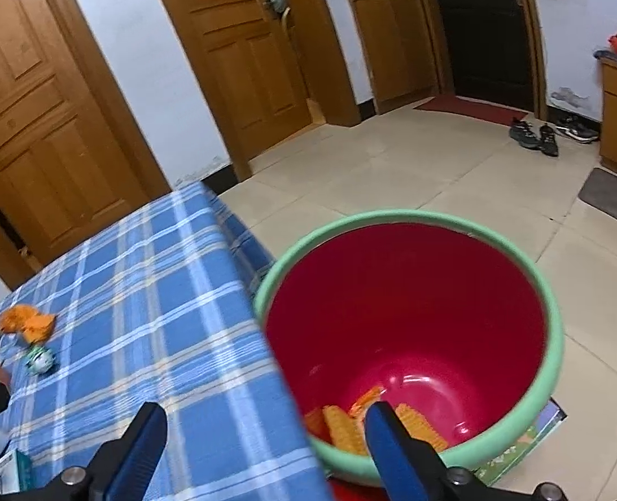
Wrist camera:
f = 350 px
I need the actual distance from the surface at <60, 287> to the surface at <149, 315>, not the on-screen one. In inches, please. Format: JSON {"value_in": 8.1}
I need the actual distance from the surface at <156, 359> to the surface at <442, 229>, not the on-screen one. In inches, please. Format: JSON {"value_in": 10.8}
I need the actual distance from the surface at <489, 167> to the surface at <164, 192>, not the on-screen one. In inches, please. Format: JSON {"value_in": 62.3}
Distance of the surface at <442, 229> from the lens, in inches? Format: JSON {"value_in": 12.4}
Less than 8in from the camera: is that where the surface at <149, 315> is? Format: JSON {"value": false}
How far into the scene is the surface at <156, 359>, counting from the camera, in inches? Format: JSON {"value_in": 8.9}
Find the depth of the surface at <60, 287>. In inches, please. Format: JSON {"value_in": 14.2}
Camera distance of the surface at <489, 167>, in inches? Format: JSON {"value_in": 57.6}
